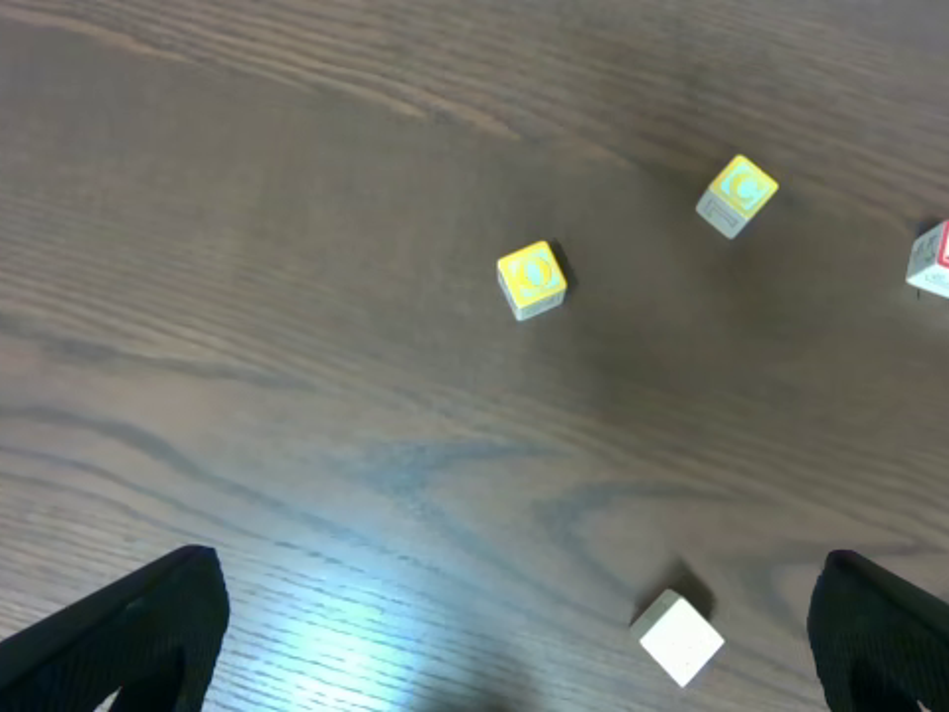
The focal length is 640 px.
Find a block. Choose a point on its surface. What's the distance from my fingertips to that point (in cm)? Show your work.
Where the fingertips would meet: pixel (507, 583), depth ≈ 9.5 cm
Block: pixel (673, 631), depth ≈ 31.2 cm
Forward = object depth − fingertip depth = 31.2 − 9.5 = 21.7 cm
Right of the fingertips ≈ 7.9 cm
Down from the fingertips ≈ 10.0 cm
Total distance = √(forward² + right² + down²) = √(21.7² + 7.9² + 10.0²) = 25.2 cm
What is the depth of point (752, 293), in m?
0.38
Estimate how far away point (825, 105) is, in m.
0.41
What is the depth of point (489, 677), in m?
0.33
